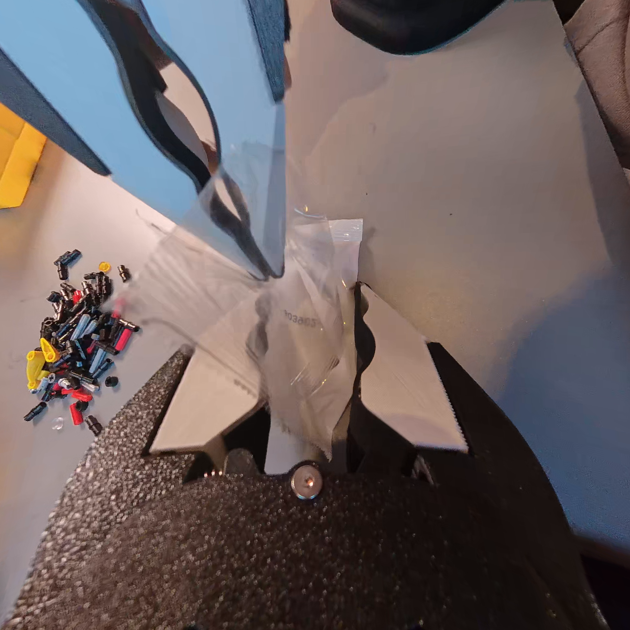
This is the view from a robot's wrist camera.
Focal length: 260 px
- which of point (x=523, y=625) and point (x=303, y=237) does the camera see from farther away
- point (x=303, y=237)
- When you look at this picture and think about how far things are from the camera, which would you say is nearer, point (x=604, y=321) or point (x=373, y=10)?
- point (x=604, y=321)
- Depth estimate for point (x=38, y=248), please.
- around 25.2 cm
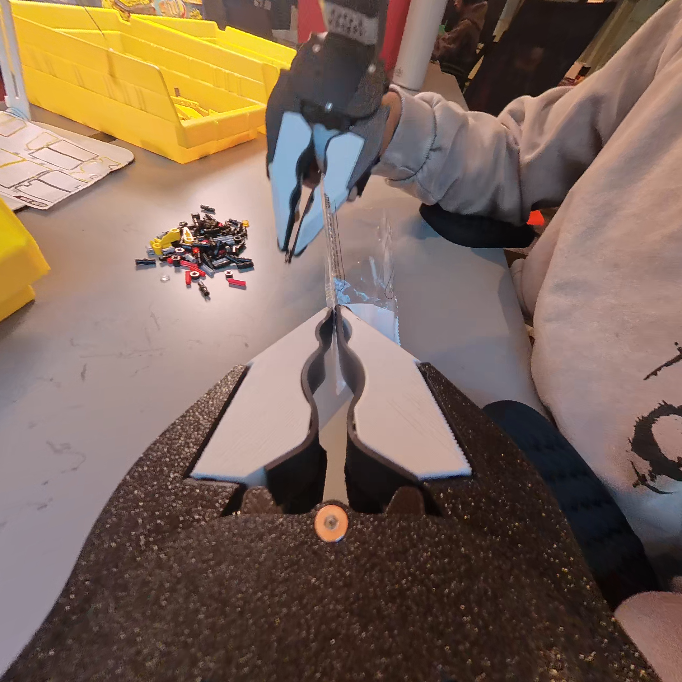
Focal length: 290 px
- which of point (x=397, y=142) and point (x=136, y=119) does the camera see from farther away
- point (x=136, y=119)
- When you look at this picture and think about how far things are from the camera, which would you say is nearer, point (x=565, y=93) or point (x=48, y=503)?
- point (x=48, y=503)
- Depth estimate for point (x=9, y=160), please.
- around 29.9 cm
